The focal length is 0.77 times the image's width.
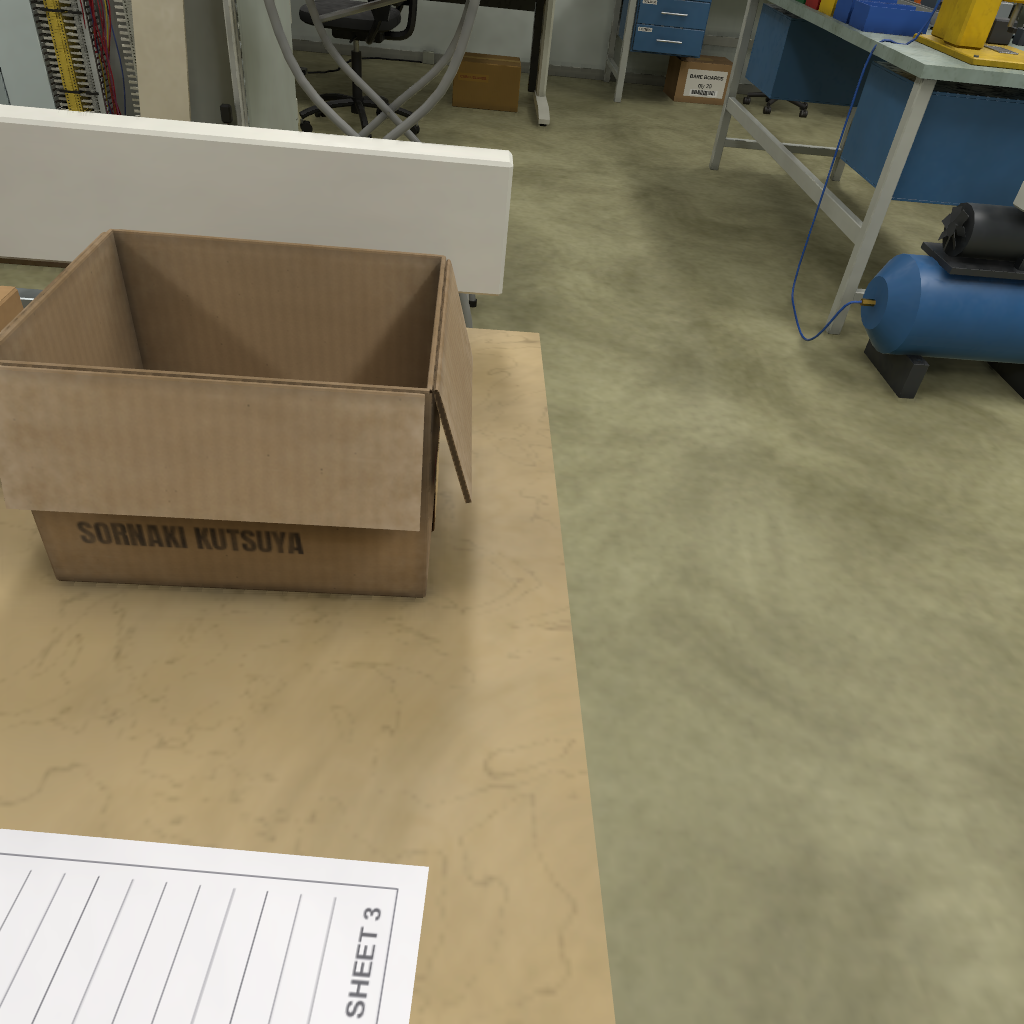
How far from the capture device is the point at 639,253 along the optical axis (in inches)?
128.50

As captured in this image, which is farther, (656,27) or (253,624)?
(656,27)

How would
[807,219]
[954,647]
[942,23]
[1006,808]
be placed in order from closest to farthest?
[1006,808], [954,647], [942,23], [807,219]

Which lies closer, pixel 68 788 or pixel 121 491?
pixel 68 788

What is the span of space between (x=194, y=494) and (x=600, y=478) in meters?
1.682

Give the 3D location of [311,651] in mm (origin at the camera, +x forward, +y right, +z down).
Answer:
(433, -108, 75)

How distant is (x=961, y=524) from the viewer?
2020mm

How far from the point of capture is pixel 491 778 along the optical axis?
383mm

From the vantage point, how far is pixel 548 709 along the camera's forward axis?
41.8cm

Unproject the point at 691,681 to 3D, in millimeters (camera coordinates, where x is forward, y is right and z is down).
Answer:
(1543, 346, 327)

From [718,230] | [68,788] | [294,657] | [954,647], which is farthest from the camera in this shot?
[718,230]

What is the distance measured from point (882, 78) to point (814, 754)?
2350 millimetres

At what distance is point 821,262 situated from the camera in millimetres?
3376

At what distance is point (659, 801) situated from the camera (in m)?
1.336

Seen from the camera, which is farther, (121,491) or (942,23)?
(942,23)

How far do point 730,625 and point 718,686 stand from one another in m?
0.173

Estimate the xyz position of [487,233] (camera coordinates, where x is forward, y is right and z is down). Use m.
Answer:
(0.651, -0.020, -0.227)

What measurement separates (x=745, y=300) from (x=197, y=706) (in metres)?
2.927

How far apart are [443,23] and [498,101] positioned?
130.1 centimetres

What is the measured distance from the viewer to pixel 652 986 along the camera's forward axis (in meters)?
1.112

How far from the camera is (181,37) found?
226.1 centimetres

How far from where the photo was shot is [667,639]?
5.322 feet

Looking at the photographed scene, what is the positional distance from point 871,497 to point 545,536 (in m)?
1.799
